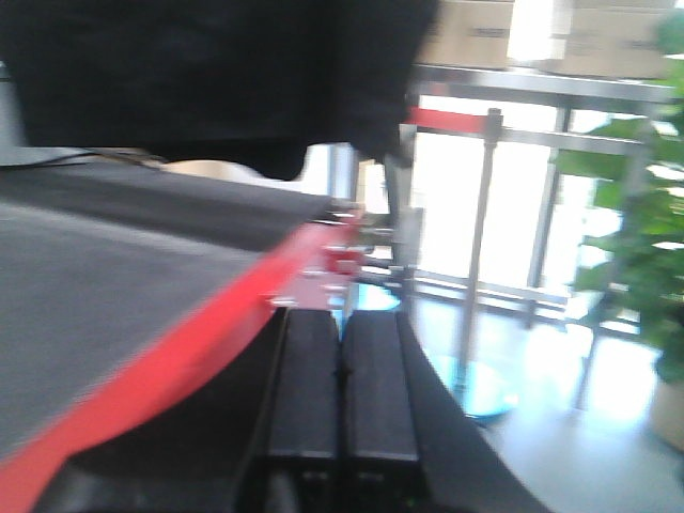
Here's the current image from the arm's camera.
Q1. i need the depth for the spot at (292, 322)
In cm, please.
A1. 10.8 centimetres, roughly.

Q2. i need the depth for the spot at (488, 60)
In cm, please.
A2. 147.0 centimetres, roughly.

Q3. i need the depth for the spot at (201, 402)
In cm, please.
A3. 8.1 centimetres, roughly.

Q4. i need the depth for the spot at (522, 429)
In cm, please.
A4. 149.7 centimetres, roughly.

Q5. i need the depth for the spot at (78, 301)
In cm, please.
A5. 40.5 centimetres, roughly.

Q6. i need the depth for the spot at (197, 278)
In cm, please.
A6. 47.6 centimetres, roughly.

